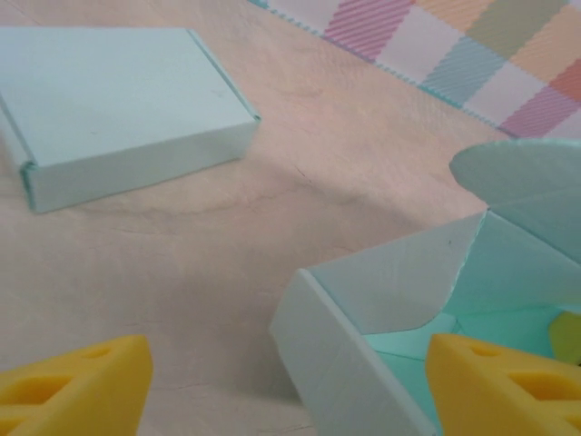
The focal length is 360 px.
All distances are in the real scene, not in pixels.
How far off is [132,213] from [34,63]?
100 mm

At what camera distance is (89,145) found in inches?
7.48

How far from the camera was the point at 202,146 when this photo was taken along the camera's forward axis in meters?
0.244

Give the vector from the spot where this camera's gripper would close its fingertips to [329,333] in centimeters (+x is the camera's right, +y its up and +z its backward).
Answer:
(1.8, -1.4, -5.9)

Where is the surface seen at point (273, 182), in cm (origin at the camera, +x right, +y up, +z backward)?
(-1.0, 3.0, -29.3)

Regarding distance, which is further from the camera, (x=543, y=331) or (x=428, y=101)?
(x=428, y=101)

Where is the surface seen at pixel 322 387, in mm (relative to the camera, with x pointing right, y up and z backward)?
(16, -70, -149)

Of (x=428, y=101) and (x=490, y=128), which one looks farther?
(x=490, y=128)

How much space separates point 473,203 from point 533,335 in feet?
0.763

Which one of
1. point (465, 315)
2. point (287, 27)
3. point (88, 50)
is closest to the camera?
point (88, 50)

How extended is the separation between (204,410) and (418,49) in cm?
53.2

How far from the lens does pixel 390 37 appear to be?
0.502 m

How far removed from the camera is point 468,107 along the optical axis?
58.8 centimetres

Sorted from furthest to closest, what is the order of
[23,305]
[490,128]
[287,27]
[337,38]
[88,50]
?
1. [490,128]
2. [337,38]
3. [287,27]
4. [88,50]
5. [23,305]

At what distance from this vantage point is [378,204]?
33.6cm

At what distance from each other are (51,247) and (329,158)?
0.237 metres

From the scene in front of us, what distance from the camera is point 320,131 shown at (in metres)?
0.359

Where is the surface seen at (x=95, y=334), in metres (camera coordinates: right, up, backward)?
(-0.097, -0.059, -0.181)

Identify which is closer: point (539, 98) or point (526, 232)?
point (526, 232)

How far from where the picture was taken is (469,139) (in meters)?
0.507

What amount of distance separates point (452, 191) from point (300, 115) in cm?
19.8

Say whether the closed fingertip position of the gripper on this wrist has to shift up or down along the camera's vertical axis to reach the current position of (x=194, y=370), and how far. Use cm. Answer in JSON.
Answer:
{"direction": "down", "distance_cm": 4.7}

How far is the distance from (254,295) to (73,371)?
6.44 inches

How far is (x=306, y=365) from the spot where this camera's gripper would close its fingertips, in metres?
0.076

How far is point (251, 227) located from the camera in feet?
0.850

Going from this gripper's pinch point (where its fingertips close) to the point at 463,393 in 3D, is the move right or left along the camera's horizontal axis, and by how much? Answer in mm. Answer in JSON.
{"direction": "right", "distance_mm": 38}

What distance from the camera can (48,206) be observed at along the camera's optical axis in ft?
0.650
